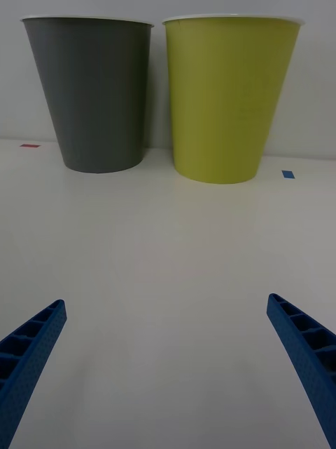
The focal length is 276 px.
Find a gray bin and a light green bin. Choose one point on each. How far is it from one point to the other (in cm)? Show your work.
Gray bin: pixel (94, 92), depth ≈ 41.8 cm
Light green bin: pixel (228, 99), depth ≈ 39.1 cm
Offset in the image plane ≈ 20.0 cm
Depth offset = 41.8 - 39.1 = 2.7 cm
Total distance = sqrt(offset in the image plane^2 + depth offset^2) = sqrt(20.0^2 + 2.7^2) = 20.2 cm
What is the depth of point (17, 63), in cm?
56.5
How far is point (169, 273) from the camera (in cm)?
28.3
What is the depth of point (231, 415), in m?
0.173
